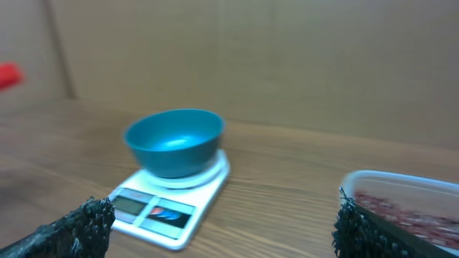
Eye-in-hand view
Which is closer to your fingertips, the round blue plastic bowl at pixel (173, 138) or the white plastic scale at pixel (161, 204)?
The white plastic scale.
